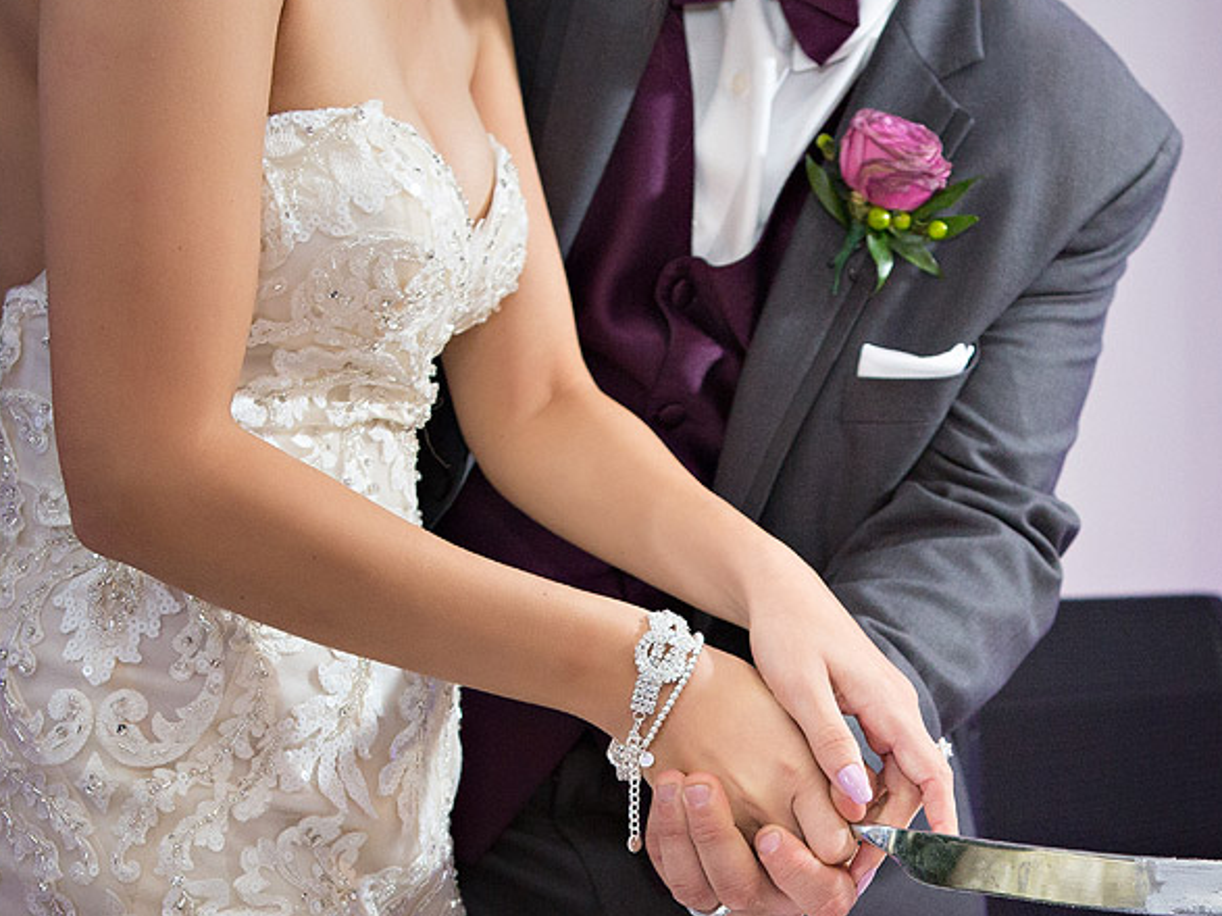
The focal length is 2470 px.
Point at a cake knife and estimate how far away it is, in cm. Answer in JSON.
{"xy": [1089, 877], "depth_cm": 125.0}
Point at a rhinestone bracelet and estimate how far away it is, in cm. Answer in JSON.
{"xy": [652, 704], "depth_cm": 144.4}
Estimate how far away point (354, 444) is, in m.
1.534
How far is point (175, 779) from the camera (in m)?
1.432
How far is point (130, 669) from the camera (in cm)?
144.4
